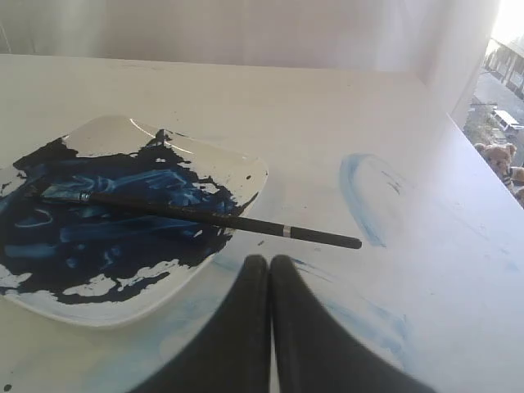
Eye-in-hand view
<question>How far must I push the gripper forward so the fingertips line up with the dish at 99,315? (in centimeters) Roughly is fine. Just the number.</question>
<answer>12</answer>
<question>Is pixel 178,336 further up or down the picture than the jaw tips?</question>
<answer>down</answer>
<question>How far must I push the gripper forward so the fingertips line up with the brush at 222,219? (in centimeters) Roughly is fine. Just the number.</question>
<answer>21</answer>
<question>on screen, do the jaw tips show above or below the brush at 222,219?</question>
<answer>below</answer>
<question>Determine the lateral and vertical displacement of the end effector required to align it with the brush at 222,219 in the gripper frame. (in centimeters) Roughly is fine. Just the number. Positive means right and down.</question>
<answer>[-3, 8]</answer>
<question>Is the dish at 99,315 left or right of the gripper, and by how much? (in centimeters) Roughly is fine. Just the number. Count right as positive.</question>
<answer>-11</answer>
